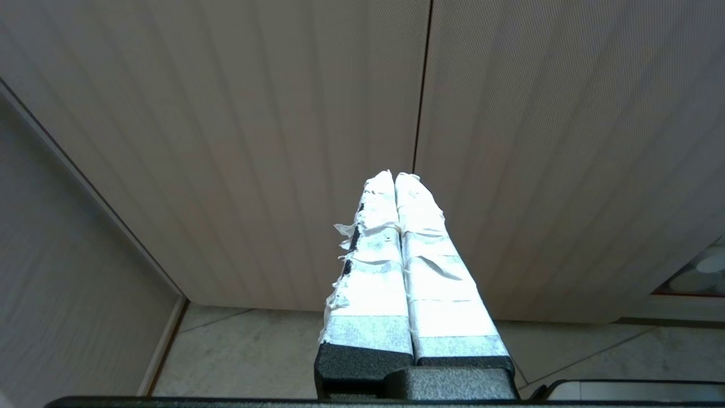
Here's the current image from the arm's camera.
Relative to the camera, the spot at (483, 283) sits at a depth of 25in.
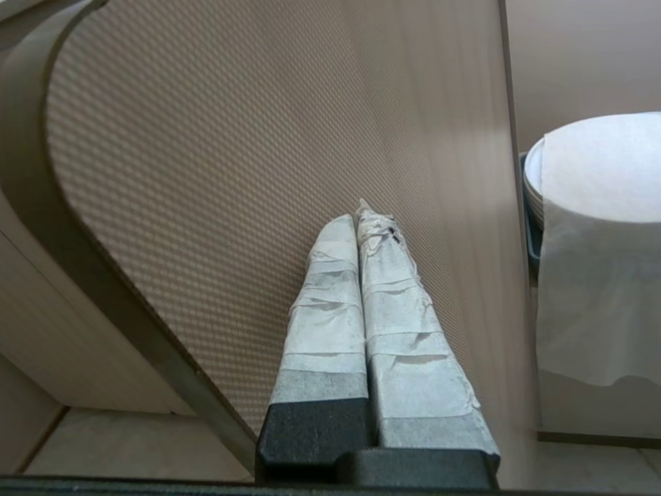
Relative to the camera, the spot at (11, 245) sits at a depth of 31in.
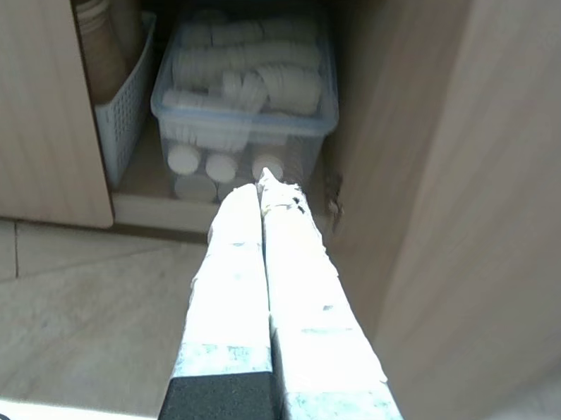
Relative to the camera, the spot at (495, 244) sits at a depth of 14in.
